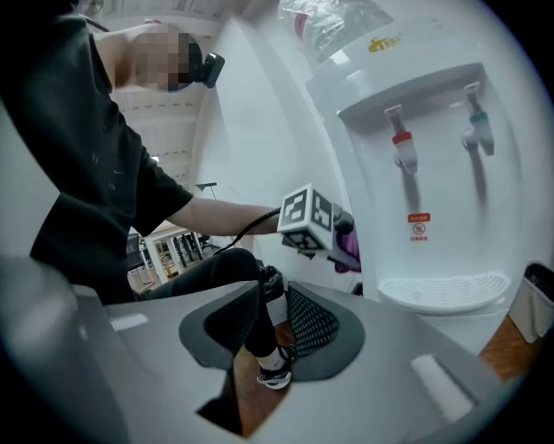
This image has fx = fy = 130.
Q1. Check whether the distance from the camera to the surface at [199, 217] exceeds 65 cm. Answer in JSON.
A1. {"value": false}

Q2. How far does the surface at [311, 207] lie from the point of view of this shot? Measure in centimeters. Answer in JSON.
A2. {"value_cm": 16.3}

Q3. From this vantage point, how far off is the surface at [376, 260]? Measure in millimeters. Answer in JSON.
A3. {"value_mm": 165}

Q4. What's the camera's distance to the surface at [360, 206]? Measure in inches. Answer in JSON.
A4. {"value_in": 6.6}

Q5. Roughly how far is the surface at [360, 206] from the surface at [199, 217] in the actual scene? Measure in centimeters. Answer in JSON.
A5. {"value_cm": 32.9}

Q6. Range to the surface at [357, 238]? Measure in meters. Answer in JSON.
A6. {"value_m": 0.182}

